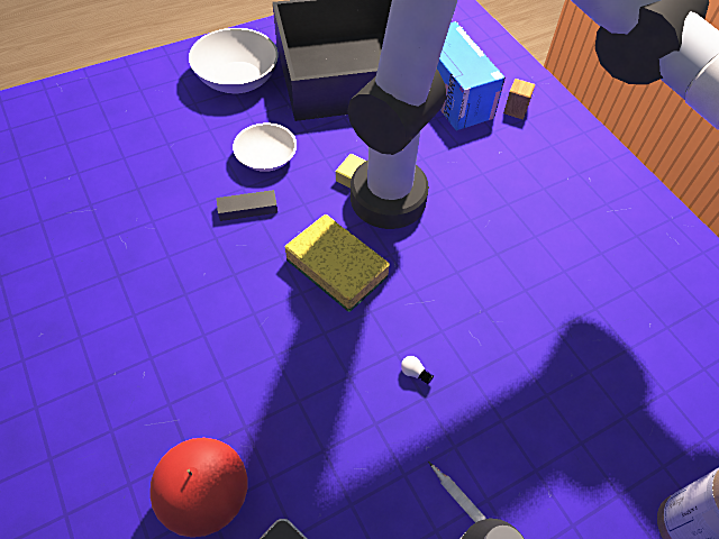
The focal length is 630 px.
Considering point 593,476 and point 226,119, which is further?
point 226,119

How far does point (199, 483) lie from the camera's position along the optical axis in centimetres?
52.0

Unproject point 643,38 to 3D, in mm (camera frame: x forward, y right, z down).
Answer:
(525, 242, -197)

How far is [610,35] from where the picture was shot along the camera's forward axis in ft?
1.77

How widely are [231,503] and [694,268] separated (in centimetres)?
58.7

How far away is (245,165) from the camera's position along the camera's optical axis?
2.591 ft

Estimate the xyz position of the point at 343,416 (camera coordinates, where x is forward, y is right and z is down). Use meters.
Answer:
(0.632, -0.016, 0.148)

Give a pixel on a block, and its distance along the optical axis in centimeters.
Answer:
(246, 206), 75.8 centimeters

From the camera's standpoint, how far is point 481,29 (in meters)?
0.99

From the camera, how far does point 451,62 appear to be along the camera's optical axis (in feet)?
2.72

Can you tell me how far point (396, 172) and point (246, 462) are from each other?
0.34 meters

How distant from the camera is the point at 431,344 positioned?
0.68 metres

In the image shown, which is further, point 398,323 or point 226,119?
point 226,119

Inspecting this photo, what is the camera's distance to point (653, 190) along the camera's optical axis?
0.81 m

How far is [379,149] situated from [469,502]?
36.3 cm

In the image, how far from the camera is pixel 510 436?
62.3 cm

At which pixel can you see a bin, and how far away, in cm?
(328, 49), 94.3 cm

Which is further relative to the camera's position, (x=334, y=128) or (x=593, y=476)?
(x=334, y=128)

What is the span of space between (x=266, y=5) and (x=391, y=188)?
1588mm

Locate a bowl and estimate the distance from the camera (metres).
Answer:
[264, 146], 0.829 metres

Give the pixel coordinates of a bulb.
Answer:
(416, 370)
